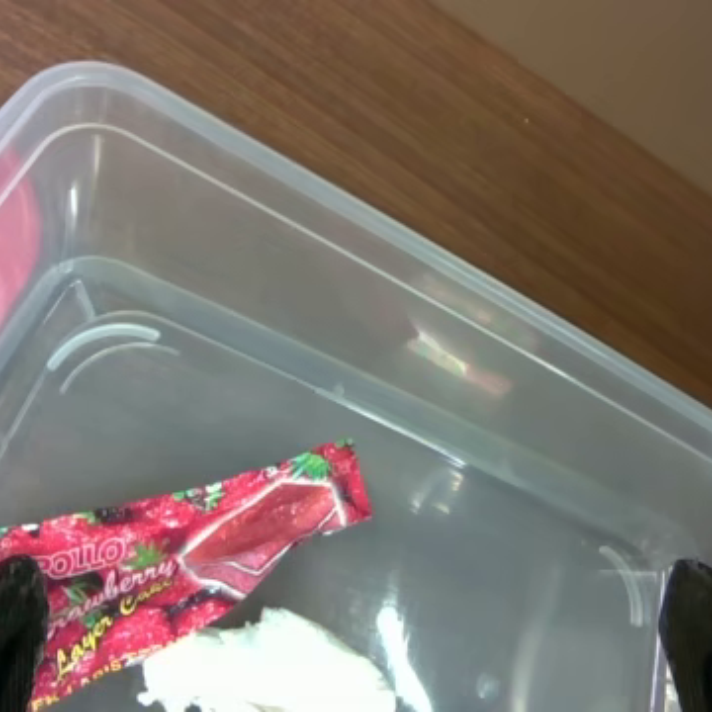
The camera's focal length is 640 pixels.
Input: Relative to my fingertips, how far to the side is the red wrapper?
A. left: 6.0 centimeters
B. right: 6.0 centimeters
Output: A. left: 6.0 centimeters
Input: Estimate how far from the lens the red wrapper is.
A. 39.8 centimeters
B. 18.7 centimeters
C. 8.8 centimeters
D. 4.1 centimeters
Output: B. 18.7 centimeters
